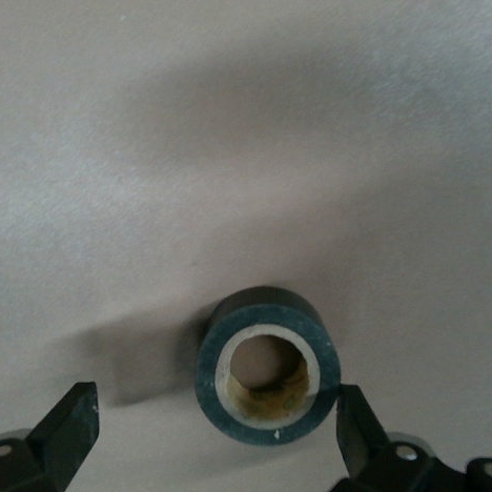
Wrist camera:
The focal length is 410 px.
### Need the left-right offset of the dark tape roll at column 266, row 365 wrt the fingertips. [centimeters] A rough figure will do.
Right by 2 centimeters.

